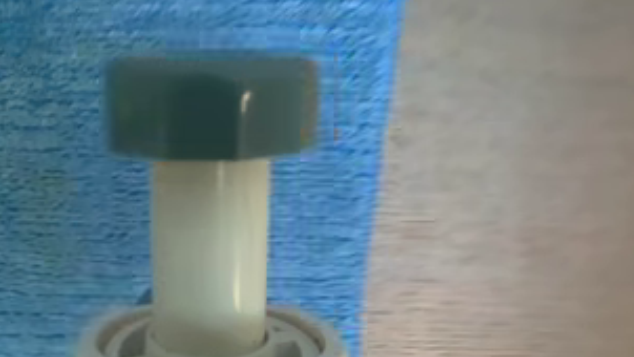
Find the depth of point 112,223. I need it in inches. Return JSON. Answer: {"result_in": 8.6}
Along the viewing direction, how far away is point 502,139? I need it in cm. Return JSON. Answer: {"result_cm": 24.3}
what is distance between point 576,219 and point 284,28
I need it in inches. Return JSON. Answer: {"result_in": 4.8}
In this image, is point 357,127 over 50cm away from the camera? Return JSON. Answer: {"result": false}
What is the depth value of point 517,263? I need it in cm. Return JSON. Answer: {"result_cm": 25.3}
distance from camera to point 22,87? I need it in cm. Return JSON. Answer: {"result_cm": 20.6}
